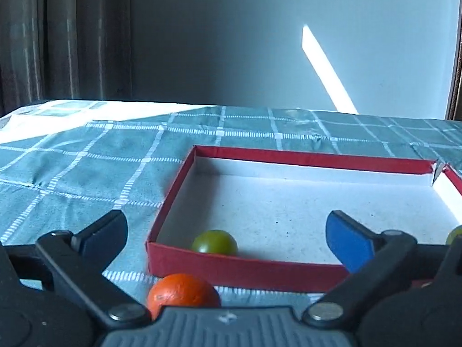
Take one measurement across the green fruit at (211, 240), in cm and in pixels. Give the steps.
Physical size ≈ 3.1 cm
Endpoints: (194, 239), (236, 243)
Size in the image = √((236 - 194)² + (243 - 239)²) = 42 px
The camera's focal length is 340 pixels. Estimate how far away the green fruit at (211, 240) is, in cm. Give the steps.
Depth = focal length × physical size / size in the image = 340 × 3.1 / 42 = 25.1 cm
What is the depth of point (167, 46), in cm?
128.1
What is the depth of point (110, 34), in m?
1.232
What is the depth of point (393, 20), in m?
1.009
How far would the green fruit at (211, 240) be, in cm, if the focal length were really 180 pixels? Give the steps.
Depth = focal length × physical size / size in the image = 180 × 3.1 / 42 = 13.3 cm
